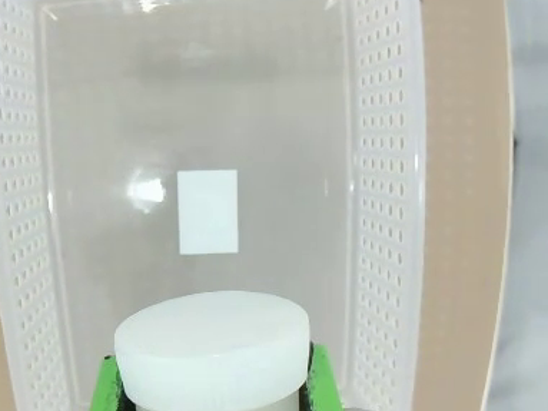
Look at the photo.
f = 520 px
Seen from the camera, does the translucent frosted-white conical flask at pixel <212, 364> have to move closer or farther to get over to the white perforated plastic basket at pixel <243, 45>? Farther
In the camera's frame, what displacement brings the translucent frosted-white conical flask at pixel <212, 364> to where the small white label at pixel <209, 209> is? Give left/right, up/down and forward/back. 0.0 centimeters to the left / 5.6 centimeters up / 19.4 centimeters forward
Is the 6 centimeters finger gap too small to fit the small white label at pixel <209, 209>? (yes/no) No
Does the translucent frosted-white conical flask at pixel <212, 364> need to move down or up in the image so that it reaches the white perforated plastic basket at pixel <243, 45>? Up
